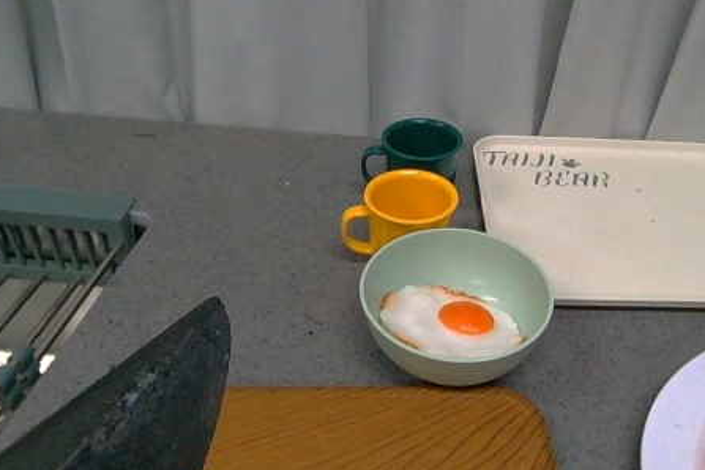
What side-to-side motion aligns the claw with the plate @ (683,451)? Roughly is fine.
148 millimetres to the right
How far does the hand need to go straight ahead to be even with the pale green bowl @ (453,275)? Roughly is fine.
around 323 millimetres
Would the plate @ (683,451) remain out ahead of the end effector after it moves 260 millimetres forward? True or false?
false
Tell me whether the hand should shift up or down, as the wrist camera sees it, to point at the plate @ (683,451).
down
